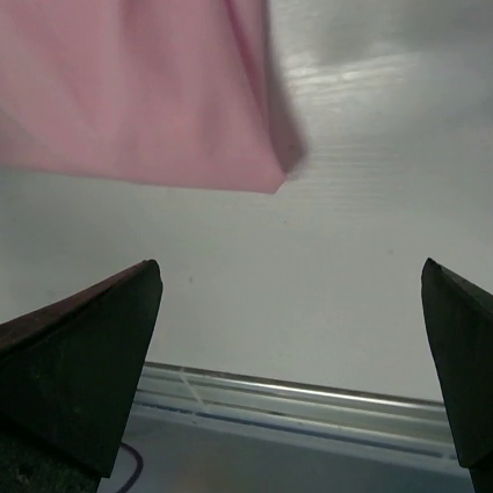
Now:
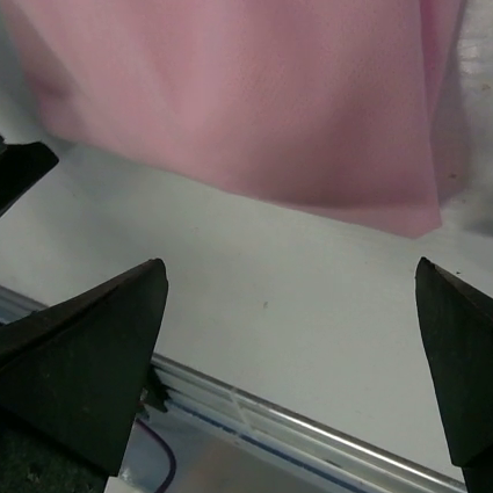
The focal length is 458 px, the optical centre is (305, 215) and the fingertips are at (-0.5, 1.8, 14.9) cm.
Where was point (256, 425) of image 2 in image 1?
[207, 398]
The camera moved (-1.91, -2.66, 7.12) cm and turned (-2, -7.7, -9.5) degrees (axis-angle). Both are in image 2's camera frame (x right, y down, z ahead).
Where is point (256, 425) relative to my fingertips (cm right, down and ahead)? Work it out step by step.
Match in image 1: (207, 398)
Lens distortion: small
With the camera's turn undone = (207, 398) rotated by (2, 7.7, 9.5) degrees = (244, 363)
Disparity in y = 363 - 425 = -62 px
Pixels from centre = 363 - 215 = 148 px
Depth = (focal length * move down - pixels from centre * move ahead) / disparity = (458 * (-2.66) - 148 * 7.12) / (-62) = (-1218.28 - 1053.76) / (-62) = -2272.04 / (-62) = 36.6 cm
Right of the camera = (x - centre x) * depth / focal length = (256 - 305) * 36.6 / 458 = -3.9 cm
Down from the camera = (y - centre y) * depth / focal length = (425 - 215) * 36.6 / 458 = 16.8 cm
Offset = (right, down, depth) - fingertips = (-3.9, 16.8, 36.6) - (-0.5, 1.8, 14.9) = (-3.4, 15.0, 21.7) cm
Between the fingers? no
